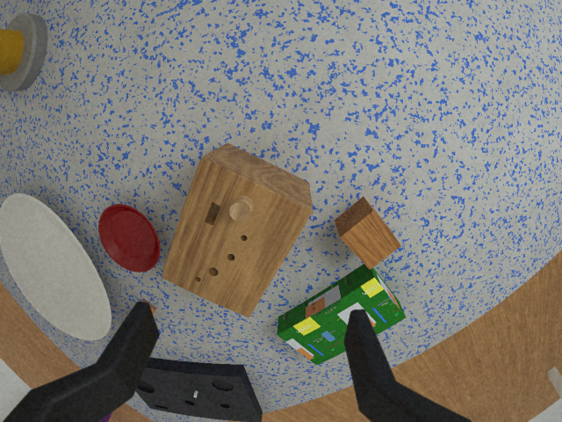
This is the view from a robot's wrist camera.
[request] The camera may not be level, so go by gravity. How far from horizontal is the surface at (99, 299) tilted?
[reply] 24°
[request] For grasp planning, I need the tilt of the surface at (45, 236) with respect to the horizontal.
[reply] 0°
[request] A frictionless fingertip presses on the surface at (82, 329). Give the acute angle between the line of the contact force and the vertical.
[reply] 29°
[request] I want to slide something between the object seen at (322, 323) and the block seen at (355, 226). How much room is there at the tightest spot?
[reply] 1.3 centimeters
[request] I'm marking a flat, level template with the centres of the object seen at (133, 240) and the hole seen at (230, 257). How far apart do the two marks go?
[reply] 12.0 centimeters
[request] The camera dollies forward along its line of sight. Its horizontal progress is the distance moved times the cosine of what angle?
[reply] 68°
